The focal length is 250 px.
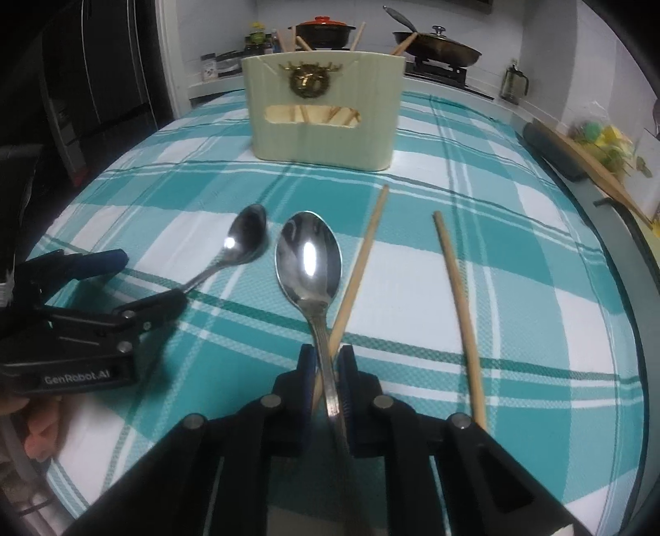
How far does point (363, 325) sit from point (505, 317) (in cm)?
9.9

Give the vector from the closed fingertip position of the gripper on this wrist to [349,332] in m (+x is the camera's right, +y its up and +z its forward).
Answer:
(0.012, 0.011, 0.007)

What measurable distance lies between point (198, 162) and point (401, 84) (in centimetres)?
25.5

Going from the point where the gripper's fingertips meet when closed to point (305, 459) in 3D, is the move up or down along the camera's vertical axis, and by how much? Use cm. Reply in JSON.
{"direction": "down", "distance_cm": 4.3}

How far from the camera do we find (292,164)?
24.8cm

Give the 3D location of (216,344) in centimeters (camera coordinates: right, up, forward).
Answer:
(-6.1, -3.3, 13.0)

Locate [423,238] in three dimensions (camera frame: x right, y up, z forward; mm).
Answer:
(74, 35, 180)

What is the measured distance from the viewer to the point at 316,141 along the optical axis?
22.4cm

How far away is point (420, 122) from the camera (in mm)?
359

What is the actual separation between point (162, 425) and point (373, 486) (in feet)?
0.363

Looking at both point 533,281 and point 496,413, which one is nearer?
point 496,413

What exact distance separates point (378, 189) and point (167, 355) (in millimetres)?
212

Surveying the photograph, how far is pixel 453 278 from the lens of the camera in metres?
0.155

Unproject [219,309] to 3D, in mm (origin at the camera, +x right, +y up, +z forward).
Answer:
(-64, -15, 144)

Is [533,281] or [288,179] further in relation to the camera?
[288,179]

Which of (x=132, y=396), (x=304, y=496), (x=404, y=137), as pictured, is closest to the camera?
(x=304, y=496)

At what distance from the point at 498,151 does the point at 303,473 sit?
1.601ft

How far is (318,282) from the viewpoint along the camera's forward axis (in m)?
0.145

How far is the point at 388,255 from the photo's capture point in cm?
17.0

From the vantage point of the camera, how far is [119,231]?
0.195 m

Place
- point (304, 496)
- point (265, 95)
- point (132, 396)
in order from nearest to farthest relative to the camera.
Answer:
1. point (304, 496)
2. point (132, 396)
3. point (265, 95)

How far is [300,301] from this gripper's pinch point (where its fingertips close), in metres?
0.034

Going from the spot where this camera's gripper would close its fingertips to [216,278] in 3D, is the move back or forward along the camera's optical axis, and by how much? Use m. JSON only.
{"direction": "forward", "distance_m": 0.028}

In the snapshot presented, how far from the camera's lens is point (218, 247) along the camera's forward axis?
0.175m

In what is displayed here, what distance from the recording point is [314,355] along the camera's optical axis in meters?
0.117

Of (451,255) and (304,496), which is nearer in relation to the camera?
(304,496)

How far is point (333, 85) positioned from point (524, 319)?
0.791 feet
